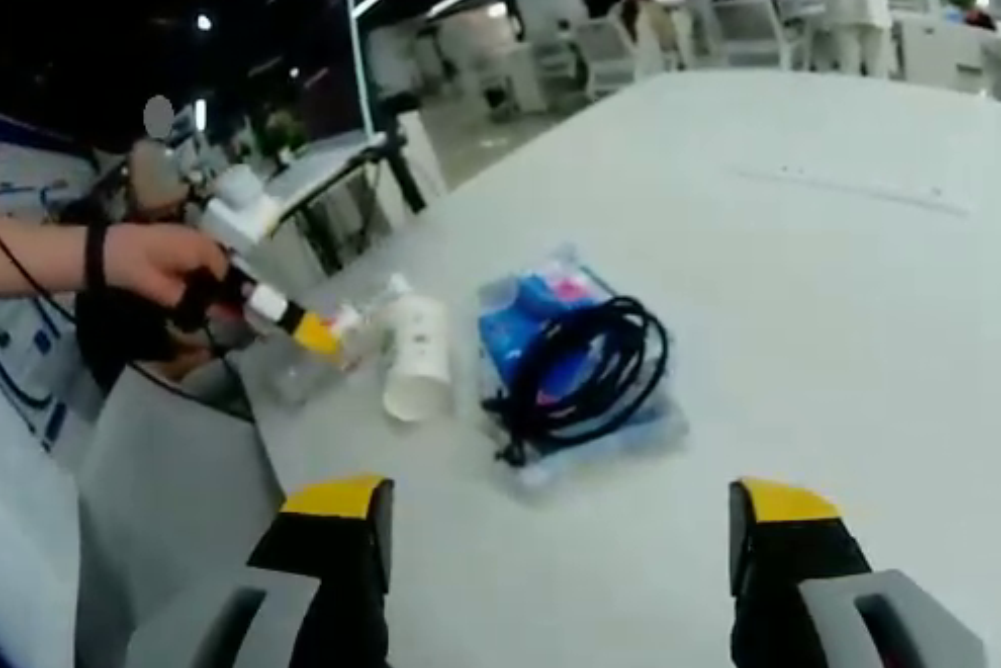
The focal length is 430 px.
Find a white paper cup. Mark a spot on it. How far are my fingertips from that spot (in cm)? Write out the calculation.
Where the fingertips would meet: at (583, 453), depth ~ 12.8 cm
White paper cup: at (419, 387), depth ~ 29.0 cm
Ahead = object depth - fingertip depth = 29.0 - 12.8 = 16.2 cm
Right of the fingertips ~ -10.3 cm
Down from the fingertips ~ 2.3 cm
Total distance = sqrt(ahead**2 + right**2 + down**2) = sqrt(16.2**2 + (-10.3)**2 + 2.3**2) = 19.3 cm
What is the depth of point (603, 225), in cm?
46.7
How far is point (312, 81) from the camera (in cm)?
63.6
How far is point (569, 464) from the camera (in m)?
0.225
